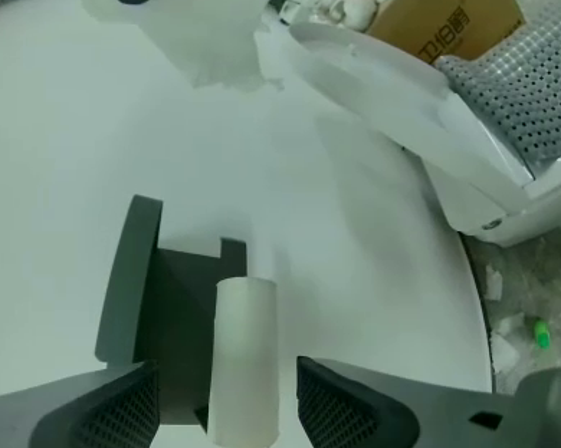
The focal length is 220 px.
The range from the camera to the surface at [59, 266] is 0.132 m.
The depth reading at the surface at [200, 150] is 0.288 m.
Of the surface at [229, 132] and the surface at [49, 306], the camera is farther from the surface at [229, 132].
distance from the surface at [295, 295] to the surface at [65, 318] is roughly 0.239 m
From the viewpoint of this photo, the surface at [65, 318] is 0.116 m away.
